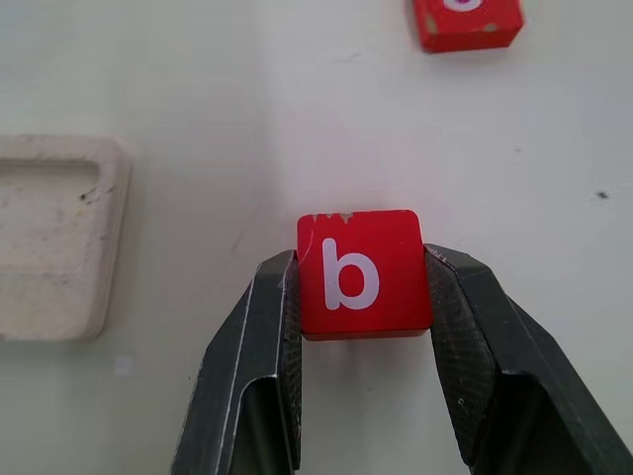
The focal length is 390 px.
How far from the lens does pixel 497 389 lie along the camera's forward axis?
60 millimetres

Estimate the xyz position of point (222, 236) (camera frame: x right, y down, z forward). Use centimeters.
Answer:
(-2.7, 0.0, 11.6)

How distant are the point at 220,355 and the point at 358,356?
53 millimetres

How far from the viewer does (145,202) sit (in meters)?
0.116

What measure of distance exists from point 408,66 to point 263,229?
7.2 centimetres

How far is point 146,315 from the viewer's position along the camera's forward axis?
109 millimetres

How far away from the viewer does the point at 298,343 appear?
81 millimetres

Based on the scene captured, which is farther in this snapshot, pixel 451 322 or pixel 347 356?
pixel 347 356

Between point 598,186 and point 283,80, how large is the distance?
0.346 feet

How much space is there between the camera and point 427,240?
0.118 meters

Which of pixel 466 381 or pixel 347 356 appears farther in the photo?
pixel 347 356

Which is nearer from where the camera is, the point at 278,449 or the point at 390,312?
the point at 278,449

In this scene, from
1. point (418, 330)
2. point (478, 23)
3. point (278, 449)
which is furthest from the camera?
point (478, 23)

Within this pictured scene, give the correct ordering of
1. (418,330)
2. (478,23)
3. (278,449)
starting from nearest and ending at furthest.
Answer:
(278,449), (418,330), (478,23)

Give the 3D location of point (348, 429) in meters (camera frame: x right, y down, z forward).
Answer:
(0.009, 0.049, 0.099)

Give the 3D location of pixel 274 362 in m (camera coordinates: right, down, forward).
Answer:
(-0.006, 0.020, 0.062)

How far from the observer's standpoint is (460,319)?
71mm

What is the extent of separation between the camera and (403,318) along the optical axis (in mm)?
90

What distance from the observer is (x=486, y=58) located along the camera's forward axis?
0.419 ft

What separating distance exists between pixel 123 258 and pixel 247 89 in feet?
0.216

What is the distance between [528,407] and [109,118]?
132 mm

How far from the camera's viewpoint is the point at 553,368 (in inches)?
2.31

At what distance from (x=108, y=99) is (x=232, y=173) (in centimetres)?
4.8
